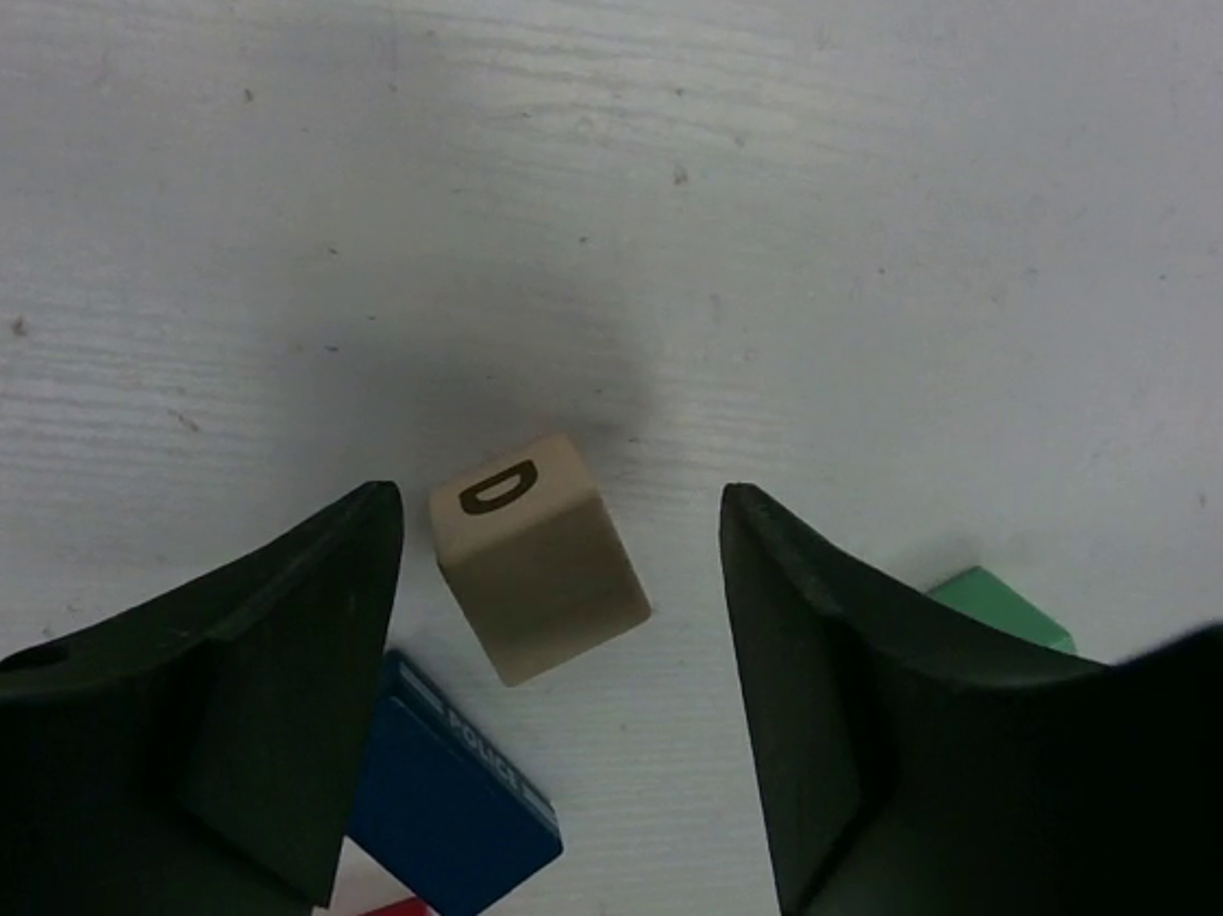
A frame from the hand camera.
A grasp on the tan cube requires a jaw opening of about 30 mm.
